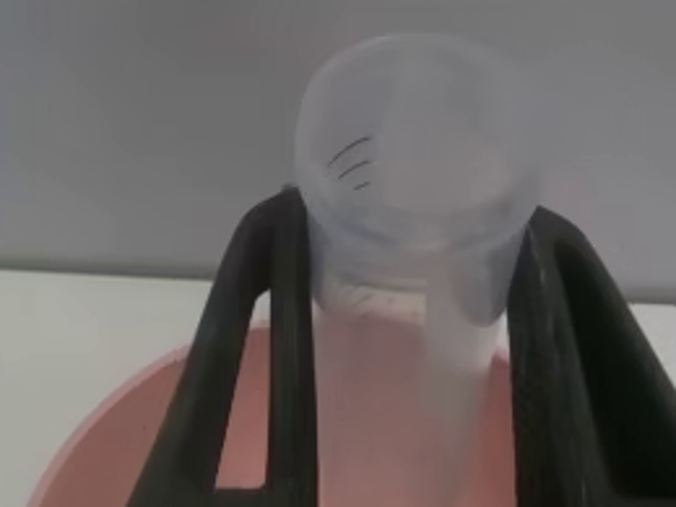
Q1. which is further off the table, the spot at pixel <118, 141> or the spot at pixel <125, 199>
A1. the spot at pixel <118, 141>

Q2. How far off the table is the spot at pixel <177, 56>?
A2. 4.2 inches

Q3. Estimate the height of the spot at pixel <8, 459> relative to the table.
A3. 0.0 inches

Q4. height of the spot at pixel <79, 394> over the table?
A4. 0.0 inches

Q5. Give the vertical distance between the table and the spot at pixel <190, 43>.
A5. 4.5 inches

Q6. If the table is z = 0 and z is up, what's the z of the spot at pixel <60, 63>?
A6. 4.1 inches

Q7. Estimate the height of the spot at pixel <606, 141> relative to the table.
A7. 3.3 inches

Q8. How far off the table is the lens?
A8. 10.4 inches

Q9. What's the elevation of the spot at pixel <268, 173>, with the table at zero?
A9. 2.4 inches

